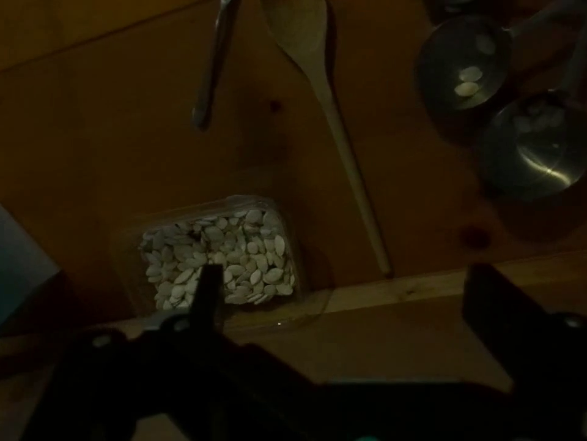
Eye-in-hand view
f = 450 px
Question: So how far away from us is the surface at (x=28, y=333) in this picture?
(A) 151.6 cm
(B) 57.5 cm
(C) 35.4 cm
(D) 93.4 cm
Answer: (B)

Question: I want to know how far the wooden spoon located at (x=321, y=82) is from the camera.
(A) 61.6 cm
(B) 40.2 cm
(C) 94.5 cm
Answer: (B)

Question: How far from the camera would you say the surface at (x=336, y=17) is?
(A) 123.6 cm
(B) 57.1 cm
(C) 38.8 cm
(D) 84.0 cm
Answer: (C)

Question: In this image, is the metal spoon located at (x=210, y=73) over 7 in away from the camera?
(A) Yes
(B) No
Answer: (A)

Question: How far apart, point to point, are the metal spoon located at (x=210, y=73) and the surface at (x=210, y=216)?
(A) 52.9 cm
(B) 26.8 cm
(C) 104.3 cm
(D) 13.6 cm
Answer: (D)

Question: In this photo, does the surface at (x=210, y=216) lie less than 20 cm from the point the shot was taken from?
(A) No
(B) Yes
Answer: (A)

